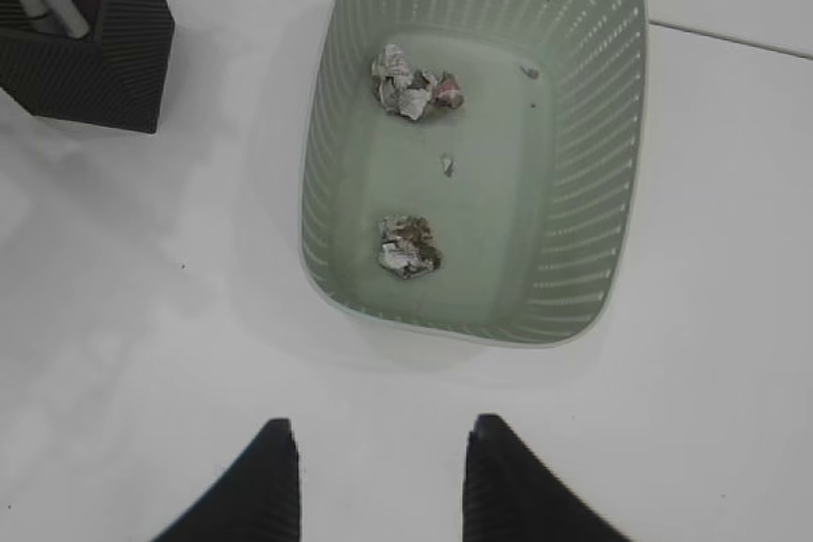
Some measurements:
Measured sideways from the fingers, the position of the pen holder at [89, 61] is 13 centimetres left.
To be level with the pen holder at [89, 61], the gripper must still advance 22 centimetres.
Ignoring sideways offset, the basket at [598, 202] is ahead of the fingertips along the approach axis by 23 centimetres.
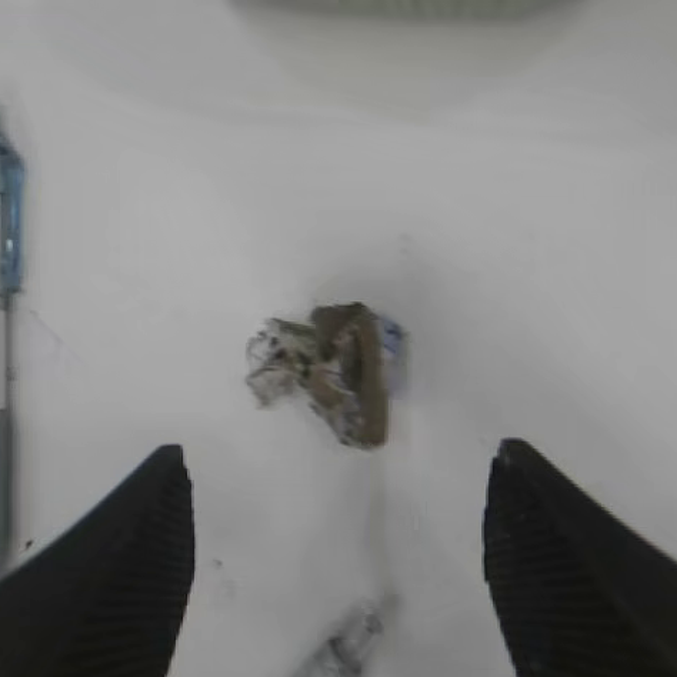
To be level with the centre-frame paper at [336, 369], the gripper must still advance 5 centimetres.
